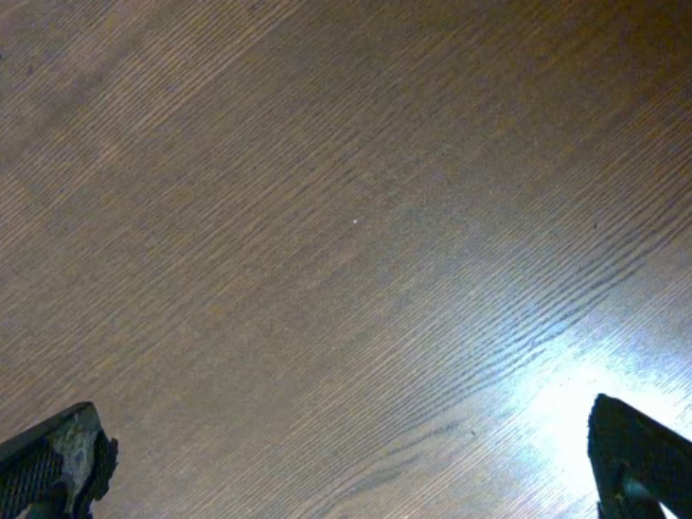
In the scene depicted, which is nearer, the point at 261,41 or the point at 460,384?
the point at 261,41

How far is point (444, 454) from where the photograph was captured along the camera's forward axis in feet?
1.03

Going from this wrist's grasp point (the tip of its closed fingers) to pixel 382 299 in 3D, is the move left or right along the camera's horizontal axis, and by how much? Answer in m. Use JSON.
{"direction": "right", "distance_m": 0.028}

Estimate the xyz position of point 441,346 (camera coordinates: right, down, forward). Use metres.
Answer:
(0.063, 0.057, 0.311)

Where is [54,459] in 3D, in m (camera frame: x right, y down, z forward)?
(-0.048, 0.033, 0.074)

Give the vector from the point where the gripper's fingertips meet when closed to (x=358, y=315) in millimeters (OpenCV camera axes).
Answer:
(12, 1, 209)

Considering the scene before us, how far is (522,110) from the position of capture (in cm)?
30.9

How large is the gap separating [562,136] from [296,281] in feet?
0.66

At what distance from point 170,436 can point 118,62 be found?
0.24 m

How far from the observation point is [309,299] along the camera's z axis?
30.0 cm

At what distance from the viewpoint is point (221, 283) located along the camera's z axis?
294 millimetres

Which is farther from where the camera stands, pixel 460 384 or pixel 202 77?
pixel 460 384

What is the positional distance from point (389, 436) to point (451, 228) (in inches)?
5.62

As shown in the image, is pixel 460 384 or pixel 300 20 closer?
pixel 300 20

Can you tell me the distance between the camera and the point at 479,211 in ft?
1.01

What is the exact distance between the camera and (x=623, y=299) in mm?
323

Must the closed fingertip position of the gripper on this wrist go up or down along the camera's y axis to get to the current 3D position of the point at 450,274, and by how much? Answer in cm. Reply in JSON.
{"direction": "up", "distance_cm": 2.5}

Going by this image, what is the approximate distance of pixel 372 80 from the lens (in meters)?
0.30

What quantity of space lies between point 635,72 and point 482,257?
161mm

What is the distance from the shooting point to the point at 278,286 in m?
0.30

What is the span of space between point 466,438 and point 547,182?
179mm

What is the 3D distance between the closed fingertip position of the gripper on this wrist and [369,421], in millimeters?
226

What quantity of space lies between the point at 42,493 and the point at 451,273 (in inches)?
10.50

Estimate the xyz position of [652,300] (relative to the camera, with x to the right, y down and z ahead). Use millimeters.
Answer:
(209, 28, 326)

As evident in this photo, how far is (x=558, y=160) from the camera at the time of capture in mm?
314
